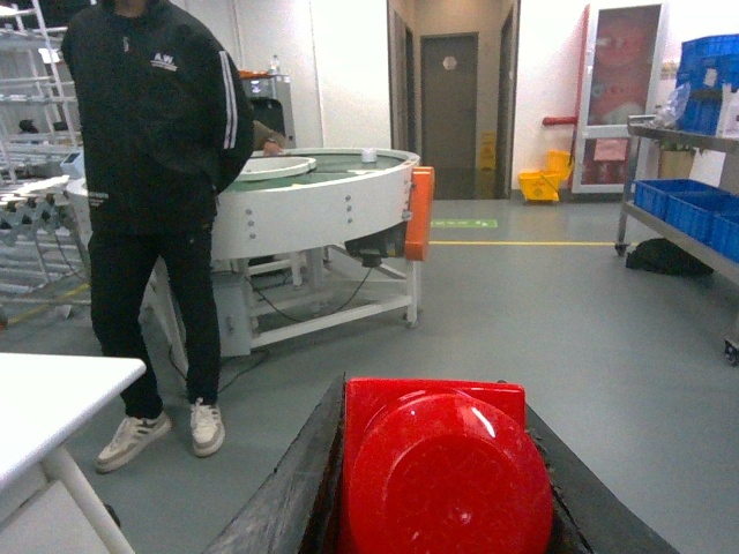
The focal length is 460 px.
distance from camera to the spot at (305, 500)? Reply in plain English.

Close to 0.06 m.

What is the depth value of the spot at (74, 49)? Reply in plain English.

It's 1.37 m away.

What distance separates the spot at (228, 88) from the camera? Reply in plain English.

The camera is 1.45 m from the spot at (228, 88).

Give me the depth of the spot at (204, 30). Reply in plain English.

1.41 m.

